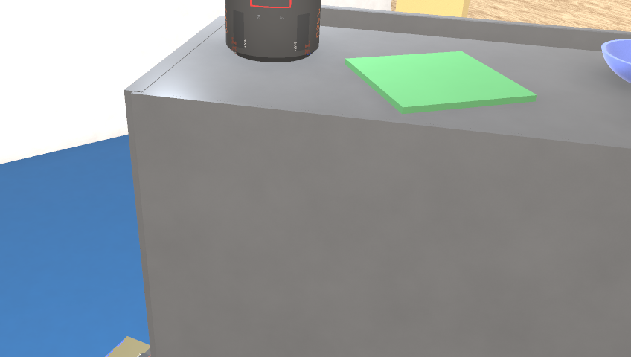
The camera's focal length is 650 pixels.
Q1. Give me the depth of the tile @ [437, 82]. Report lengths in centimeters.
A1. 48.7

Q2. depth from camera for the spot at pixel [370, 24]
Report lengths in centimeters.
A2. 76.6

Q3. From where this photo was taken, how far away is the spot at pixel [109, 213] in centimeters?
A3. 261.8

